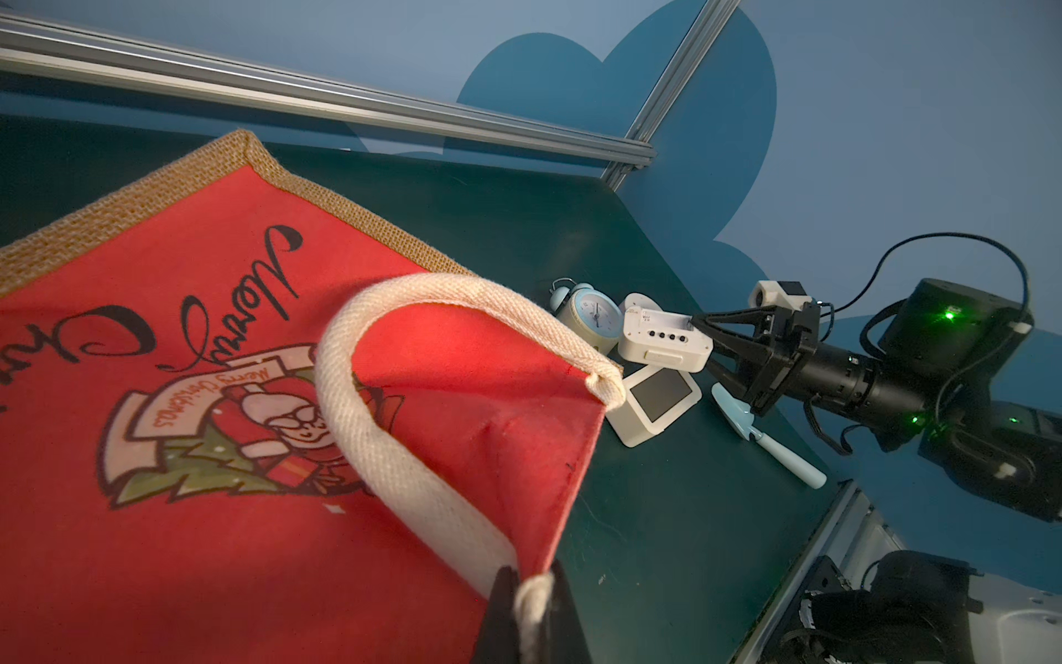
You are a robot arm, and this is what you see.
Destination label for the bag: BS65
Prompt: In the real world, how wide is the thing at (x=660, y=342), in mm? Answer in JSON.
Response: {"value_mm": 54}

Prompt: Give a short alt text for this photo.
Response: Robot gripping a red Christmas bag's handle

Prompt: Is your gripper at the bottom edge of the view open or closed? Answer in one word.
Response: Closed

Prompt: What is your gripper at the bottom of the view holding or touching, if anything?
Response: It is gripping part of the cream rope handle on a red bag.

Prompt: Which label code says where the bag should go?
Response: The bag should go to BS65.

